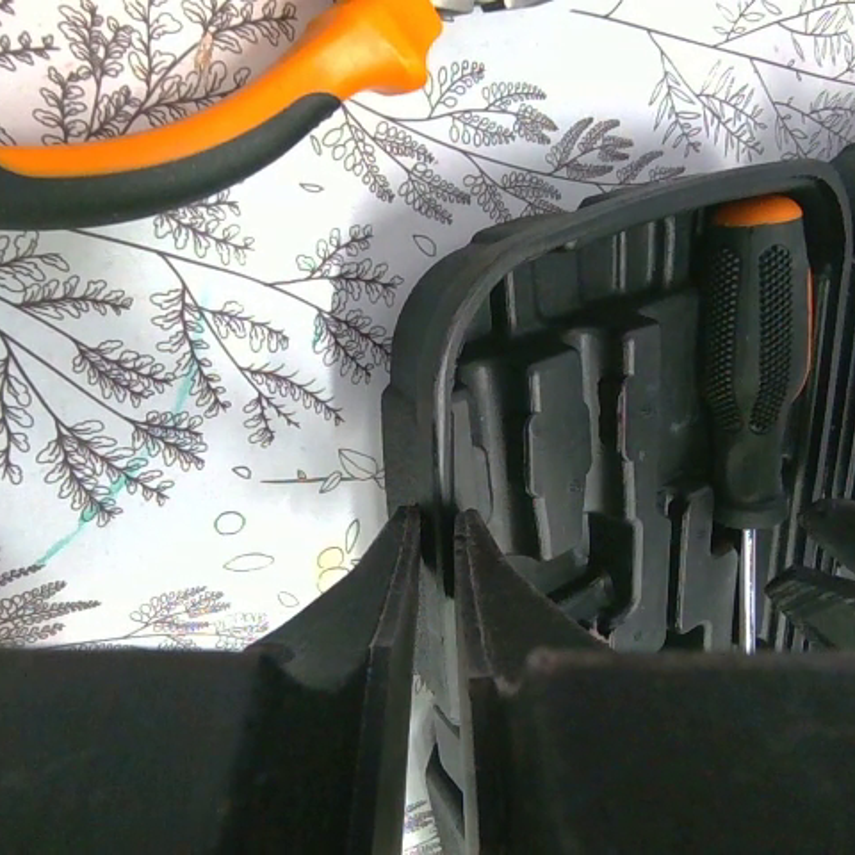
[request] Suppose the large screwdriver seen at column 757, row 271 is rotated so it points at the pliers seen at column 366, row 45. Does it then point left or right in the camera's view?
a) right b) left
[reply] b)
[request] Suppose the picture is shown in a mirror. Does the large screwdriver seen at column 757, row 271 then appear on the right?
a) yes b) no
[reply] b)
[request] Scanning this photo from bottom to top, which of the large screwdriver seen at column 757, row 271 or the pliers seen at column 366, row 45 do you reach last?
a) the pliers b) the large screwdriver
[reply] a)
